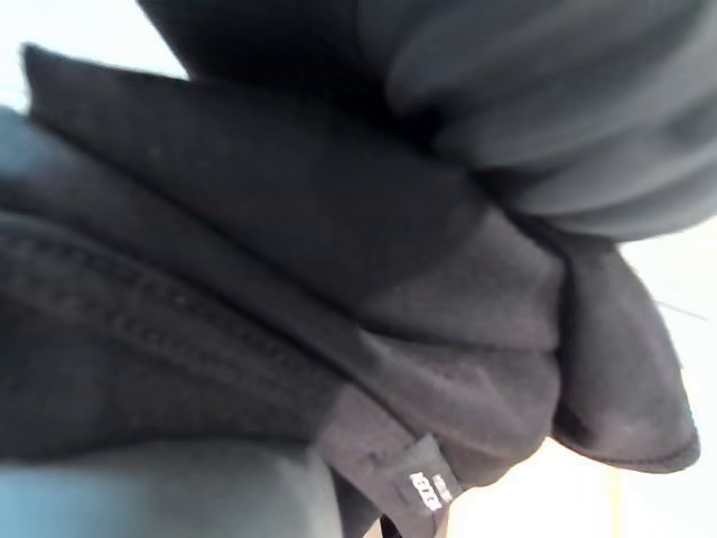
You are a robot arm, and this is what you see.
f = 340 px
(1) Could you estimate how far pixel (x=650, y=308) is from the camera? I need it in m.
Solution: Somewhere near 0.097 meters.
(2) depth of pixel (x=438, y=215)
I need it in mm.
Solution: 75 millimeters, roughly.
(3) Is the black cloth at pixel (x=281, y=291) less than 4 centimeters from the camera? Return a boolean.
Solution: False
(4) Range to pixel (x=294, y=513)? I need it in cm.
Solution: Roughly 6.9 centimeters.
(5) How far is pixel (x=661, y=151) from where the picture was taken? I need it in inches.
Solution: I'd say 2.7 inches.
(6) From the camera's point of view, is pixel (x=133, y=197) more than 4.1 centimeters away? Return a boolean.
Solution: True
